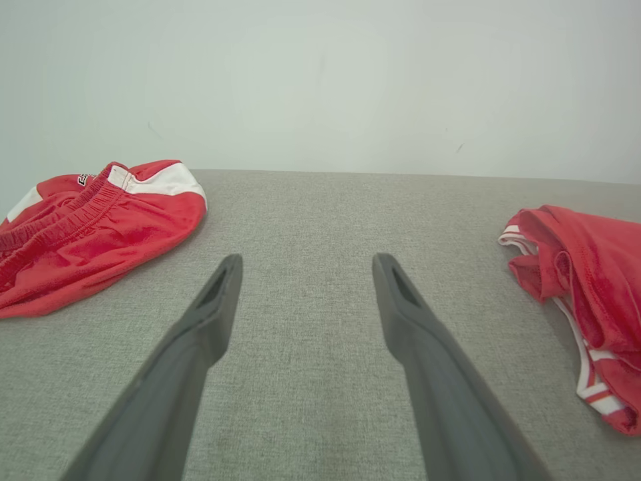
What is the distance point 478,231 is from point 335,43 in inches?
16.38

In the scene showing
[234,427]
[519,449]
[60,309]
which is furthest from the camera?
[60,309]

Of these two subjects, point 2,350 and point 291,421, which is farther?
point 2,350

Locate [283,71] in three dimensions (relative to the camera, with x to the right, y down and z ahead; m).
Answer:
(-0.065, -0.296, 0.573)

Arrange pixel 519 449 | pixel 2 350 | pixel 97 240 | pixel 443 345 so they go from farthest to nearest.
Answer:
pixel 97 240
pixel 2 350
pixel 443 345
pixel 519 449

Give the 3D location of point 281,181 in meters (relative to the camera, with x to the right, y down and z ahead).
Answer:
(-0.053, -0.080, 0.443)

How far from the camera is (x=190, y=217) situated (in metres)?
0.304

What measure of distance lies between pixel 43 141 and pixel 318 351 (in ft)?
2.448

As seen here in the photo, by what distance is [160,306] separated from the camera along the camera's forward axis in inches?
9.28

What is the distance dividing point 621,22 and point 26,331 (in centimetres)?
88.8

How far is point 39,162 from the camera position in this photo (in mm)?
641

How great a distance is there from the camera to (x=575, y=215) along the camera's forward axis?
26.7cm

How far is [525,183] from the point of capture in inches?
17.97

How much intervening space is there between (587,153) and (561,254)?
0.563 meters

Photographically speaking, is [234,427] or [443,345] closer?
[443,345]

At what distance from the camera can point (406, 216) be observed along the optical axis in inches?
13.68

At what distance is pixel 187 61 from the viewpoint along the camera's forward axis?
1.845 feet

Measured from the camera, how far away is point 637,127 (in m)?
0.617

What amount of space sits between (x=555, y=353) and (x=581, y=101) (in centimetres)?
59.2

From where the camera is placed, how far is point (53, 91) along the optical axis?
0.577 m

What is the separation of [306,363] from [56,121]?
2.355ft

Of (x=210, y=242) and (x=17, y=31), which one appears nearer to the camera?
(x=210, y=242)

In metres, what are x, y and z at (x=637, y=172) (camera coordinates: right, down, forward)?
(0.633, -0.137, 0.657)
